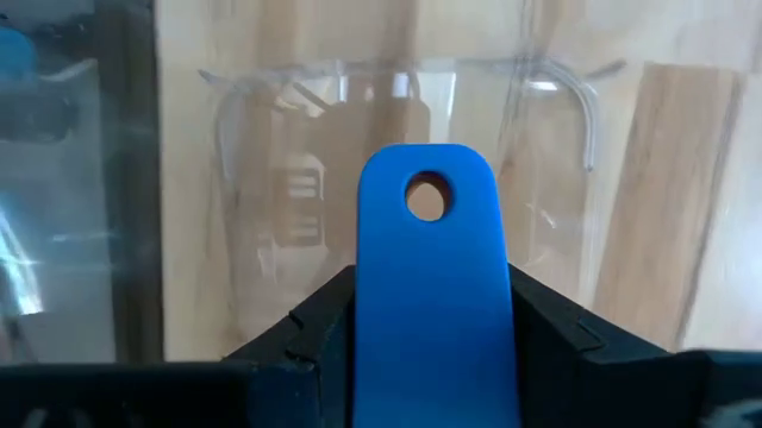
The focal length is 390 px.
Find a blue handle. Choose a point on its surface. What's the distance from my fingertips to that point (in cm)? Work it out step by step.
Where the fingertips would meet: at (425, 280), depth ≈ 10.9 cm
Blue handle: at (435, 354), depth ≈ 7.3 cm
Ahead = object depth - fingertip depth = 7.3 - 10.9 = -3.6 cm
Right of the fingertips ≈ -0.2 cm
Down from the fingertips ≈ 0.8 cm
Straight-line distance = sqrt(ahead^2 + right^2 + down^2) = sqrt((-3.6)^2 + (-0.2)^2 + 0.8^2) = 3.7 cm
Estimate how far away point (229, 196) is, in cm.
15.8
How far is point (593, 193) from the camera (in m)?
0.158
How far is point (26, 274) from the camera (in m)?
0.166
